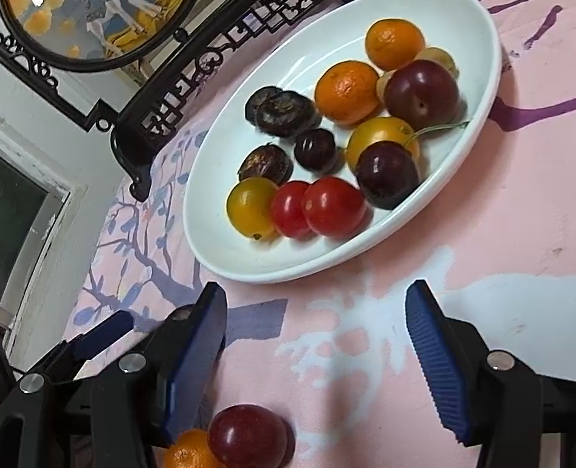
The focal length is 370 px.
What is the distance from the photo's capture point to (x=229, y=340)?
0.233 meters

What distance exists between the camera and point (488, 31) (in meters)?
0.157

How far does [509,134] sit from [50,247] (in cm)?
140.1

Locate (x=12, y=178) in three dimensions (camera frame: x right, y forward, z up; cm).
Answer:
(-105.2, 112.7, 17.2)

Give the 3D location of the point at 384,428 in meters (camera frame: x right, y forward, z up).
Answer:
(0.039, 0.140, -0.084)

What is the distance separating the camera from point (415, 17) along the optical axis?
0.233m

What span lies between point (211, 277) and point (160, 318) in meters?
0.073

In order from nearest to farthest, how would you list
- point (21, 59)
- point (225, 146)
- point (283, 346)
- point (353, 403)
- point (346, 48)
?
point (353, 403) → point (283, 346) → point (346, 48) → point (225, 146) → point (21, 59)

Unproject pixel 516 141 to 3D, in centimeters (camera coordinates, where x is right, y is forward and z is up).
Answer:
(11.2, 15.6, 4.3)

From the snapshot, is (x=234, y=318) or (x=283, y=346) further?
(x=234, y=318)

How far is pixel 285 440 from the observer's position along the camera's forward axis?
6.29 inches

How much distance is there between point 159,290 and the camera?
0.331 metres

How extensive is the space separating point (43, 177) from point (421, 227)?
144.3 centimetres

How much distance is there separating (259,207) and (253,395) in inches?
4.30

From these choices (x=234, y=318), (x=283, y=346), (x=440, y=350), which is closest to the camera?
(x=440, y=350)

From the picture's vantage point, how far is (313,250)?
208 mm

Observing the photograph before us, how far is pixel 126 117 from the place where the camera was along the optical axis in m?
0.488

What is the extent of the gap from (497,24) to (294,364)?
24.9 cm

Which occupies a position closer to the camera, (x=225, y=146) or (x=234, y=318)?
(x=234, y=318)

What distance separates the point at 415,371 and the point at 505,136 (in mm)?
122

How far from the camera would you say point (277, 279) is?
0.178 meters

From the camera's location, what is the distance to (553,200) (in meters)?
0.130

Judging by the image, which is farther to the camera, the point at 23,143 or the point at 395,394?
the point at 23,143
